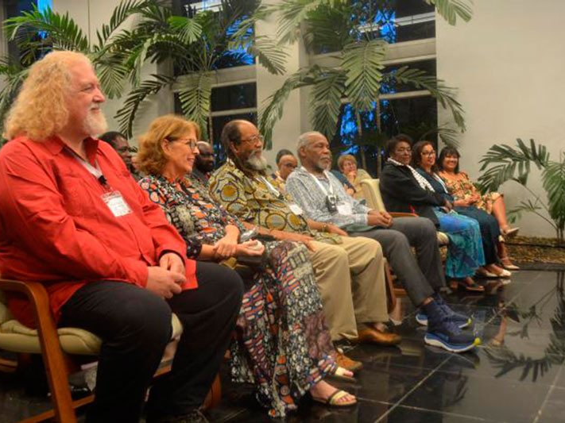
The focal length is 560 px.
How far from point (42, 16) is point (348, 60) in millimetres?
4364

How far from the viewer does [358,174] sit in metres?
6.62

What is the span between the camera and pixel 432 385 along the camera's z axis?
2.52 meters

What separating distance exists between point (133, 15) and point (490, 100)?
5647 millimetres

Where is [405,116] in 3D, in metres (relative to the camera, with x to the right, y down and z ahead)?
(1.68, -1.30, 7.61)

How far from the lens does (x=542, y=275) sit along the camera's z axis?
5294 mm

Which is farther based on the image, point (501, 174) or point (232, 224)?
point (501, 174)

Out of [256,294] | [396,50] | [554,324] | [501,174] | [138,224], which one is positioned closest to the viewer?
[138,224]

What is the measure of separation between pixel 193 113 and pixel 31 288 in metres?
5.75

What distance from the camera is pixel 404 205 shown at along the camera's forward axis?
4476mm

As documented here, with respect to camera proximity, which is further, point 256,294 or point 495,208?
point 495,208

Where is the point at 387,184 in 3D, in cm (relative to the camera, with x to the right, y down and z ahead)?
(83, -21, 443)

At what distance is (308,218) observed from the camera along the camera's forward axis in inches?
132

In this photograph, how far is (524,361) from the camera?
282cm

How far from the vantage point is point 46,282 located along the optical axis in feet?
5.94

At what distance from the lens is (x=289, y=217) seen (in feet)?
9.57

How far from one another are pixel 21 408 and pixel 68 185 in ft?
3.93

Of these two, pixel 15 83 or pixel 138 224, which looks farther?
pixel 15 83

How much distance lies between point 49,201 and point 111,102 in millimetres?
8154

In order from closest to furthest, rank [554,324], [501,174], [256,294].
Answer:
[256,294], [554,324], [501,174]

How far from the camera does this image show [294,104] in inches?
310

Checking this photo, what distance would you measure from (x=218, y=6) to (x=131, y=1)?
73.4 inches

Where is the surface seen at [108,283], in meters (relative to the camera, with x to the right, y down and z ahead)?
(-0.54, 0.22, 1.74)
